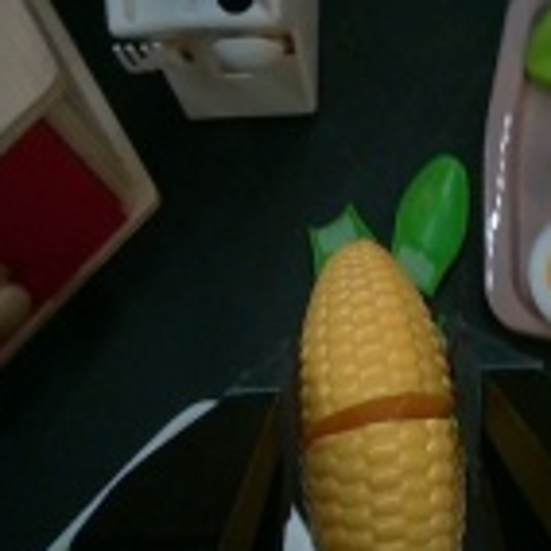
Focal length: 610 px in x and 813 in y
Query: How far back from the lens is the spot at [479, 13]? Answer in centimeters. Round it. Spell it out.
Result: Thirty-two centimetres.
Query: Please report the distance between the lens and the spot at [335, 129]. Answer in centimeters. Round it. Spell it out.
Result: Thirty-three centimetres.
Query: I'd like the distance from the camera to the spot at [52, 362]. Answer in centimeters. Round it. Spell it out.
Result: Thirty-three centimetres.
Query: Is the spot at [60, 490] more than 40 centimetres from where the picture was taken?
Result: No.
